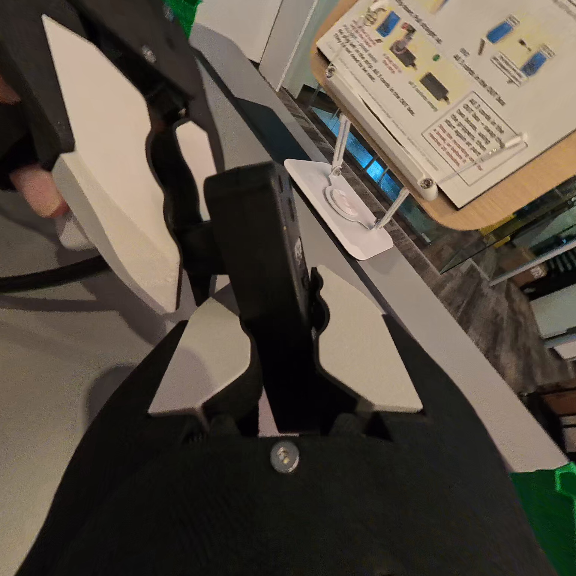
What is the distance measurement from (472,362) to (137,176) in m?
0.51

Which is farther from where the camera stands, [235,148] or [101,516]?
[235,148]

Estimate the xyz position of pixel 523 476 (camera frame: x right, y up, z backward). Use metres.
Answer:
(0.200, -0.160, -0.205)

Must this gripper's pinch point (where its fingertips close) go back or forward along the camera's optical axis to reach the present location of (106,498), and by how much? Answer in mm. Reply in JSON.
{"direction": "back", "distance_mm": 98}

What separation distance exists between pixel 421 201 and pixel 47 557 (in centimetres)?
35.9

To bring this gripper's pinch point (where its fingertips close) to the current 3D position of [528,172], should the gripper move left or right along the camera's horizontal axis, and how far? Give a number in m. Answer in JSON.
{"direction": "right", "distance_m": 0.245}

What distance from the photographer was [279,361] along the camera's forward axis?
0.10 metres

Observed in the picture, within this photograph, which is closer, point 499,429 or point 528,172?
point 528,172

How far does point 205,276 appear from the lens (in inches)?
4.45

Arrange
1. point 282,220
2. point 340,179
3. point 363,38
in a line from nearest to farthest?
1. point 282,220
2. point 363,38
3. point 340,179

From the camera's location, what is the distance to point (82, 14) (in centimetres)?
8.0

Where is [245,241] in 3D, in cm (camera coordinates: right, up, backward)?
(-1.4, 1.5, -7.9)

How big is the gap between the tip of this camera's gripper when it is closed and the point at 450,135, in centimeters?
27.3

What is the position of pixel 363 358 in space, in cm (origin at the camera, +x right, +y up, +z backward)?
(2.4, -2.3, -7.7)

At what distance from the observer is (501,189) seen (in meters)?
0.26

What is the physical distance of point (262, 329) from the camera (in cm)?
9.2

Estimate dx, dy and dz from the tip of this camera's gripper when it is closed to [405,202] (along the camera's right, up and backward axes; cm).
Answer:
(150.3, 108.4, -295.3)

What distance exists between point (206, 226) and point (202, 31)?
0.73m

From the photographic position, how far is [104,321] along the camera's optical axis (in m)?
0.17

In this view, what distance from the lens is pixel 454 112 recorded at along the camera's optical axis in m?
0.27

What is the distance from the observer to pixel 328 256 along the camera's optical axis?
35.1cm

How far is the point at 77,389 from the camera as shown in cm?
14.6

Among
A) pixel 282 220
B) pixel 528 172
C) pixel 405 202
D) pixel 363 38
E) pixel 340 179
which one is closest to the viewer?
pixel 282 220

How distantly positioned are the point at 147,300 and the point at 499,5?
0.42 metres

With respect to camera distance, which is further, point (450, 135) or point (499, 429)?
point (499, 429)

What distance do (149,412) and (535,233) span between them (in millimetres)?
5406

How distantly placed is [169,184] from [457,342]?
47.8 cm
